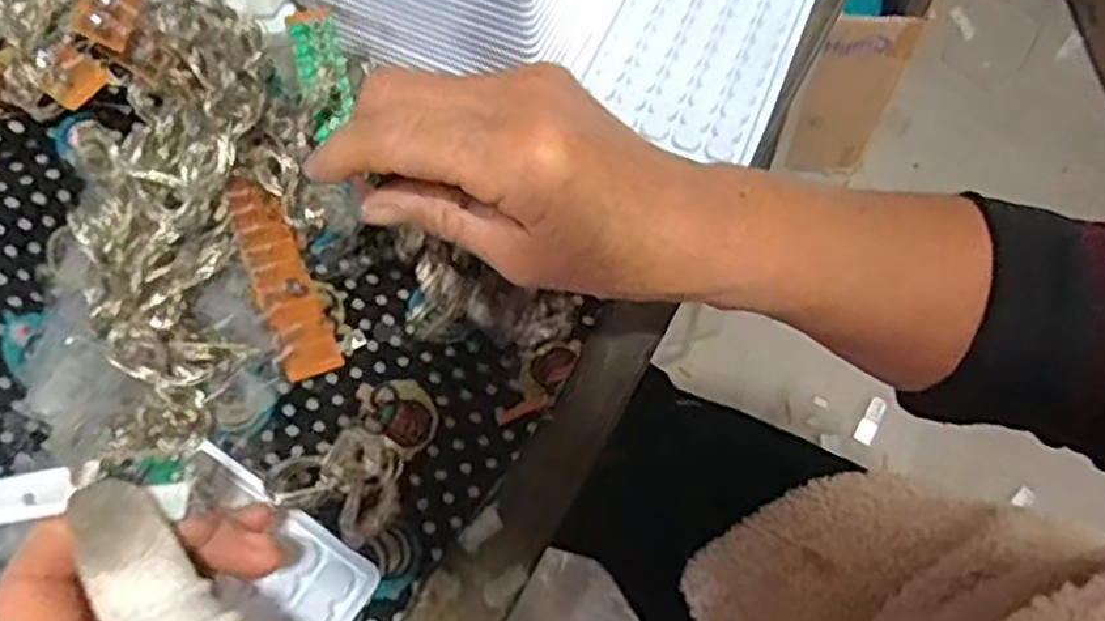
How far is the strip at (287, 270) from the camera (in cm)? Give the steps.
Edge pixels: (238, 176), (318, 376)
Real size ≈ 9.0 cm
Size in the image = √((318 - 238)² + (376 - 176)²) = 215 px
Focal length ≈ 900 px
Depth = focal length · real size / size in the image = 900 · 9.0 / 215 = 37.7 cm
